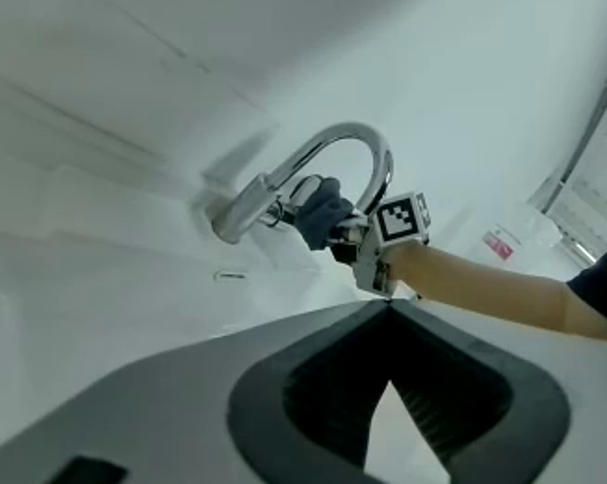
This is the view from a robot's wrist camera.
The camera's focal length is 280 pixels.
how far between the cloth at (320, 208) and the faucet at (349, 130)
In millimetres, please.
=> 149 millimetres.
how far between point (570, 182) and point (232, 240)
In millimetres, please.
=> 4648 millimetres.
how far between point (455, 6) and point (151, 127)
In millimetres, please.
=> 523 millimetres.
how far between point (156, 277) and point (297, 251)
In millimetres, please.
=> 271 millimetres.
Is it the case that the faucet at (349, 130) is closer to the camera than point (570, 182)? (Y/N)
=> Y.
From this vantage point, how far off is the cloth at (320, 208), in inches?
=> 17.7 inches.
